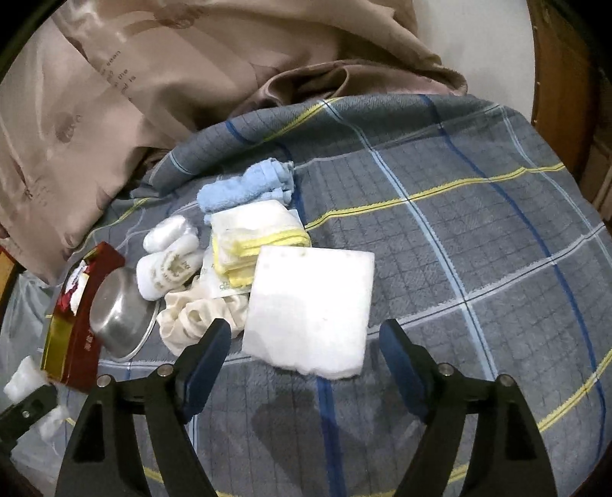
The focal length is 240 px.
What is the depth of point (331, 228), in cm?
20.3
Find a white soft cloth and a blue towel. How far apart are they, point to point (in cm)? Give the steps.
White soft cloth: at (306, 320), depth ~ 12.5 cm
Blue towel: at (268, 180), depth ~ 22.4 cm
Gap across the image ~ 11.8 cm
Depth gap = 22.4 - 12.5 = 9.9 cm
Straight-line distance = sqrt(gap across the image**2 + depth gap**2) = sqrt(11.8**2 + 9.9**2) = 15.4 cm
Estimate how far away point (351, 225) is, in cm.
19.9
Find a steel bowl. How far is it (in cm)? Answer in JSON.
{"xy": [122, 318], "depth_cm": 18.5}
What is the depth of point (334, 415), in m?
0.12
